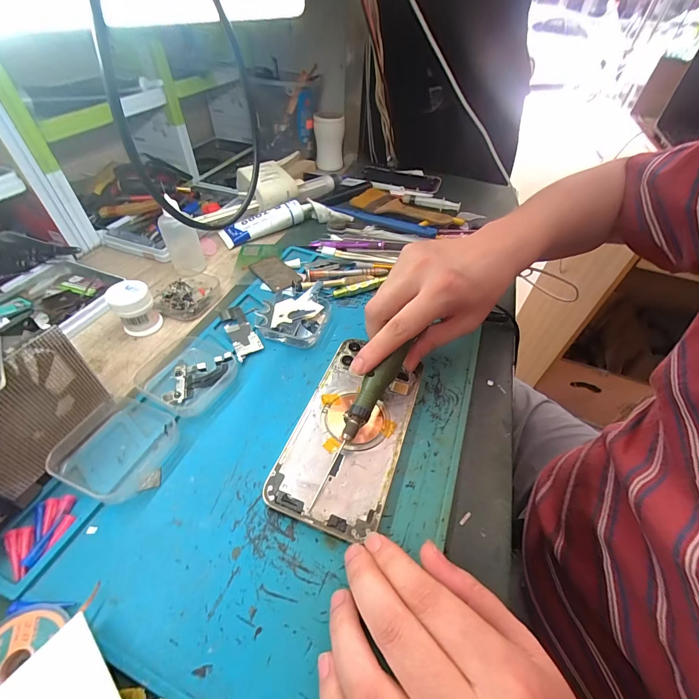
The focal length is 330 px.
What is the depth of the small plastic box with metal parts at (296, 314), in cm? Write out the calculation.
Endpoints: (255, 314), (328, 314)
Real span ≈ 7.3 cm
Span in the image = 328 - 255 = 73 px
Depth = focal length × real span / span in the image = 330 × 7.3 / 73 = 33.0 cm
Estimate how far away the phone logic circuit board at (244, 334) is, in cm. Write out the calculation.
Endpoints: (228, 308), (251, 354)
Real span ≈ 4.9 cm
Span in the image = √((251 - 228)² + (354 - 308)²) = 51 px
Depth = focal length × real span / span in the image = 330 × 4.9 / 51 = 31.7 cm
